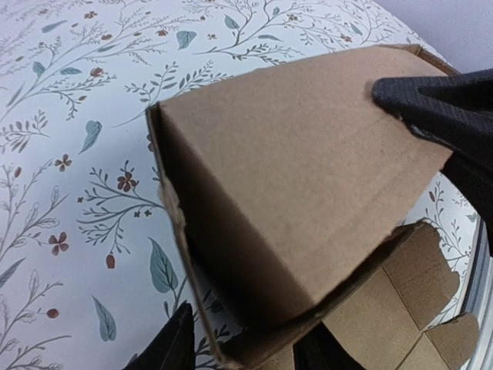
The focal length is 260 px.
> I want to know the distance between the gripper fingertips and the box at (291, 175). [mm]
67 mm
